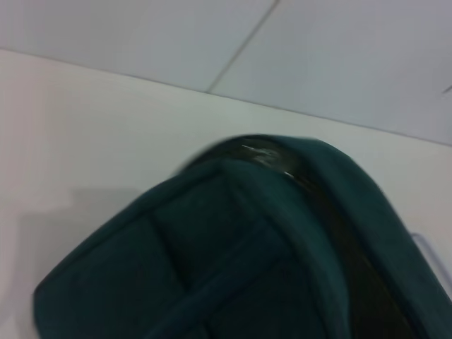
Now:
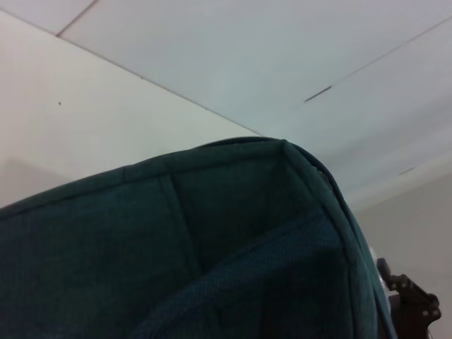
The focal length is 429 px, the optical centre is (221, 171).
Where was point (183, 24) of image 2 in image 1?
[304, 57]
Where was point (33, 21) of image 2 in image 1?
[187, 86]
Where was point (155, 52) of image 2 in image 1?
[283, 85]
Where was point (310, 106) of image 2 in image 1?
[449, 97]
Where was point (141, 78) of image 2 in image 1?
[275, 109]
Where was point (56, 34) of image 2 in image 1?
[205, 92]
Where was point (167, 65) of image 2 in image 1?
[295, 93]
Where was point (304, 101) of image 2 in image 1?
[441, 93]
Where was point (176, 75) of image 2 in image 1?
[304, 99]
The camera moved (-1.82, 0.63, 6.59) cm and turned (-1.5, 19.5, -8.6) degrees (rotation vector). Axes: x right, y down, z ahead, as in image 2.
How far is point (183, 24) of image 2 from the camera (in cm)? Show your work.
Match in image 1: (304, 57)
Lens distortion: small
Corrected for the turn = (304, 57) rotated by (1.5, -19.5, 8.6) degrees = (174, 49)
Shift in y = 49 - 24 = 25 px
Pixels from centre = 49 - 171 = -122 px
Depth = (focal length · move down - pixels from centre · move ahead) / shift = (429 · 0.63 - (-122) · 6.59) / 25 = (270.27 - (-803.98)) / 25 = 1074.25 / 25 = 43.0 cm
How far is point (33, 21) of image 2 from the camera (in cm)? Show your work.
Match in image 1: (187, 86)
Lens distortion: small
Corrected for the turn = (187, 86) rotated by (1.5, -19.5, 8.6) degrees = (46, 50)
Shift in y = 50 - 21 = 29 px
Pixels from centre = 50 - 171 = -121 px
Depth = (focal length · move down - pixels from centre · move ahead) / shift = (429 · 0.63 - (-121) · 6.59) / 29 = (270.27 - (-797.39)) / 29 = 1067.66 / 29 = 36.8 cm
